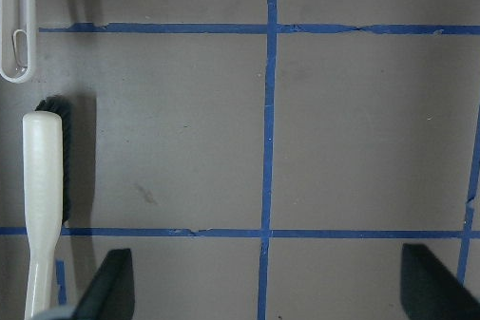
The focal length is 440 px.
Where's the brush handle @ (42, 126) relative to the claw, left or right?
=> Left for the brush handle @ (42, 126).
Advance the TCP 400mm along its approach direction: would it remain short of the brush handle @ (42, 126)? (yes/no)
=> No
